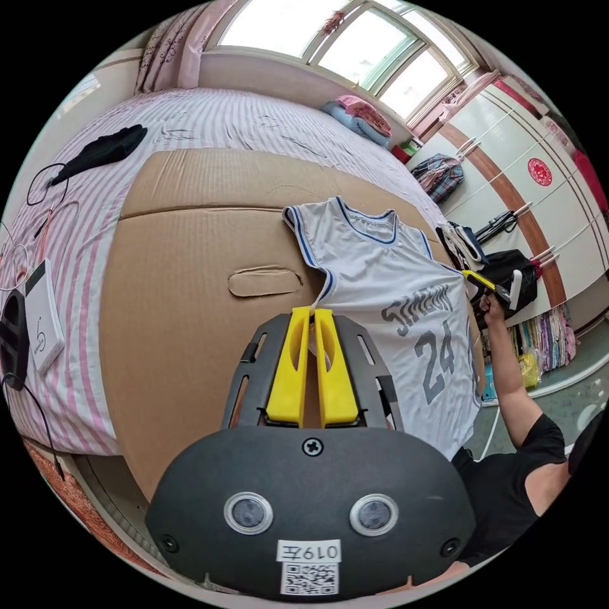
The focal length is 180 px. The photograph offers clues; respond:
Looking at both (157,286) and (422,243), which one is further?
(422,243)

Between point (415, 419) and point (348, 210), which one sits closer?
point (415, 419)

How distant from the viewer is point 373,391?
68 mm

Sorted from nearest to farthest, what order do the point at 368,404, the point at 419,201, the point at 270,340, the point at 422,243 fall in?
the point at 368,404 → the point at 270,340 → the point at 422,243 → the point at 419,201

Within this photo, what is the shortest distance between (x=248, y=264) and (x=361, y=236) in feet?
0.805

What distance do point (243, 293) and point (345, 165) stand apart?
0.701 m

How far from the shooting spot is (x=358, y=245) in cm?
33.4

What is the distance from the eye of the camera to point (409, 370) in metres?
0.286

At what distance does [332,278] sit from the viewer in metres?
0.240

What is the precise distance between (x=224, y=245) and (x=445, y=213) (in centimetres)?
226.5

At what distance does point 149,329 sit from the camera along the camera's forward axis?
0.485ft

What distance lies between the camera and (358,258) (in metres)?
0.315

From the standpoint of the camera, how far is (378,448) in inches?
1.71

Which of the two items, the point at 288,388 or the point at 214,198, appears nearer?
the point at 288,388

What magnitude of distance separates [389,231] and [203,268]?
17.41 inches

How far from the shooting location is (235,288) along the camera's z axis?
20.6 cm

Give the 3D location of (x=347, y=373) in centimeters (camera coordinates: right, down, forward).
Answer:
(1.9, 3.0, 7.8)

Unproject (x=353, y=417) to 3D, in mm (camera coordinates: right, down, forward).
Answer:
(18, 42, 60)

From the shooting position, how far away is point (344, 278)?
10.94 inches

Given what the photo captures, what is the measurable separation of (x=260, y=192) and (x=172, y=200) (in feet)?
0.512

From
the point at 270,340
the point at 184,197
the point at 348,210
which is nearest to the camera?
the point at 270,340

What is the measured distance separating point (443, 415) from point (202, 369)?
0.466 meters

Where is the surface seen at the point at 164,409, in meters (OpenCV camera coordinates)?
(-0.144, 0.102, 0.128)
